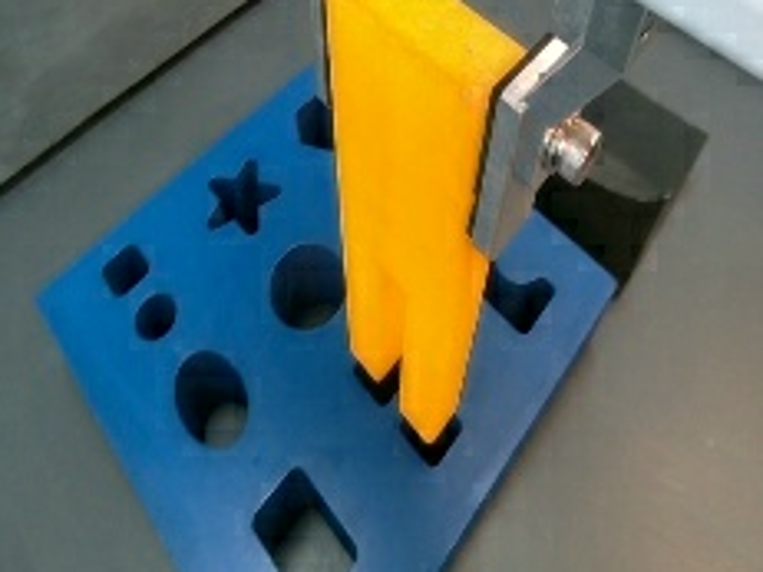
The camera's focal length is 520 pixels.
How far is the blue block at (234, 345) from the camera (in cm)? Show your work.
Physical span ~ 23.8 cm
Edges: (87, 254), (483, 500)
Apparent span = sqrt((483 - 87)**2 + (500 - 254)**2) = 466 px
Depth = focal length * physical span / apparent span = 520 * 23.8 / 466 = 26.6 cm
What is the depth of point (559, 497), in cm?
27.6
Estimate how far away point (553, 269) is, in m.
0.28
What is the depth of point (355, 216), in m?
0.17
